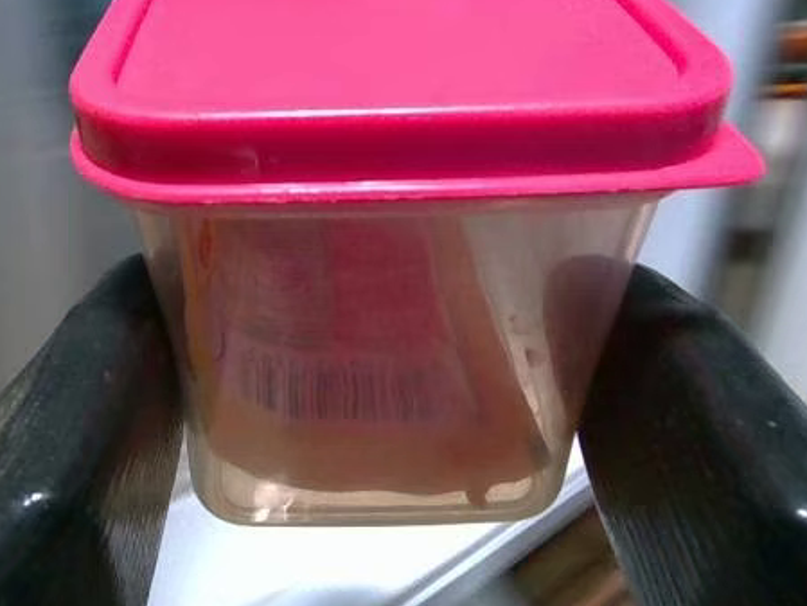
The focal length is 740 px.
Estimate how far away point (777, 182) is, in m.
0.360
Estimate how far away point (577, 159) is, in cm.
6.3
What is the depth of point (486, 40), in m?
0.076
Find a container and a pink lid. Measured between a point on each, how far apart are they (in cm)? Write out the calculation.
Container: pixel (394, 119), depth ≈ 6.1 cm
Pink lid: pixel (331, 45), depth ≈ 7.5 cm
Offset in the image plane ≈ 1.1 cm
Depth offset = 7.5 − 6.1 = 1.4 cm
Distance = √(offset in the image plane² + depth offset²) = √(1.1² + 1.4²) = 1.8 cm
